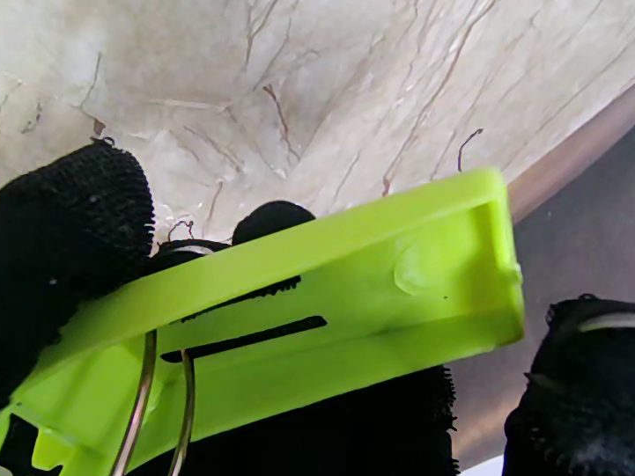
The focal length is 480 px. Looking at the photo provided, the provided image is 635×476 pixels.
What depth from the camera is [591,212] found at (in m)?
0.41

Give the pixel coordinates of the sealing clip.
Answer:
[300,313]

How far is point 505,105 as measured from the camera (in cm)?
33.8

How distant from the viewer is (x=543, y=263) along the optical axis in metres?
0.44

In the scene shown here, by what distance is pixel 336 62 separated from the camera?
0.748 ft

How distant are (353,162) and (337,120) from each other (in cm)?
5.5

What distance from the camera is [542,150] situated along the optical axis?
0.43 metres

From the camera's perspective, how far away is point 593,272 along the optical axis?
15.94 inches

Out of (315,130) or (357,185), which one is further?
(357,185)

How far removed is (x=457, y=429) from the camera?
470 mm

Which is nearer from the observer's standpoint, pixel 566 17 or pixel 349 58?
pixel 349 58

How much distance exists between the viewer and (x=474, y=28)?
0.26 meters

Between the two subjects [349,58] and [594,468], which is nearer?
[594,468]

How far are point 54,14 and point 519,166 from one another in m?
0.39

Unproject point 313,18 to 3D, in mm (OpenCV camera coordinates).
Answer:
(-2, -89, 204)

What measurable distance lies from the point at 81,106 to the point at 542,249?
390mm

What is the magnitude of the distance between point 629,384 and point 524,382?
0.40 metres

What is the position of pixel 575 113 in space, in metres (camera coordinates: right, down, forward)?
(0.204, -0.098, 0.395)
